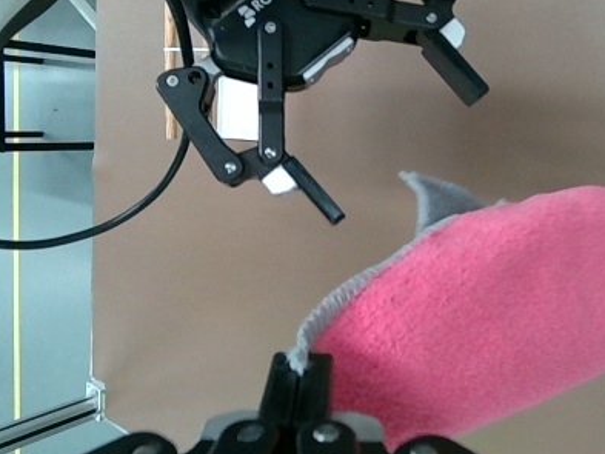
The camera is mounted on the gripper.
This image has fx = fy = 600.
* **lens-to-point (510, 430) distance:** 26.3 inches.
* **nearer of point (428, 440) and point (320, 327):** Point (428, 440).
* **depth order point (599, 410) vs point (538, 243) - farther:** Point (599, 410).
* **point (170, 86) depth from viewpoint:** 12.1 inches.
* **range to point (348, 14):** 11.8 inches.
* **d(point (599, 410), point (538, 243)):** 19.5 inches.
* **distance point (428, 440) to point (320, 327):** 2.7 inches.
